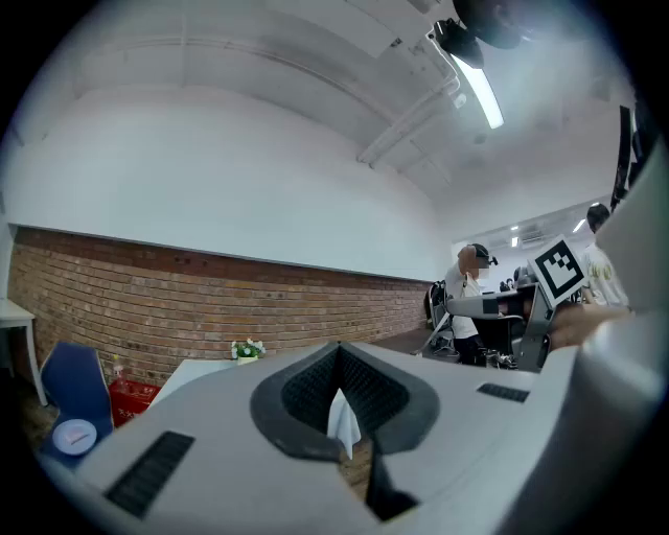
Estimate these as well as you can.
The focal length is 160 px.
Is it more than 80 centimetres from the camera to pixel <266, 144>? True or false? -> True.
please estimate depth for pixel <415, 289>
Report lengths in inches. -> Roughly 77.8 inches.
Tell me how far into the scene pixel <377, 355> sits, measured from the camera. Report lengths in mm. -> Roughly 85 millimetres.
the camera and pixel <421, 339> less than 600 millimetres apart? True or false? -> False.
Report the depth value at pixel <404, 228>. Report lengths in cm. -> Roughly 182.9 centimetres.
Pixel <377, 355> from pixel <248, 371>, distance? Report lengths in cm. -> Roughly 7.3 centimetres.
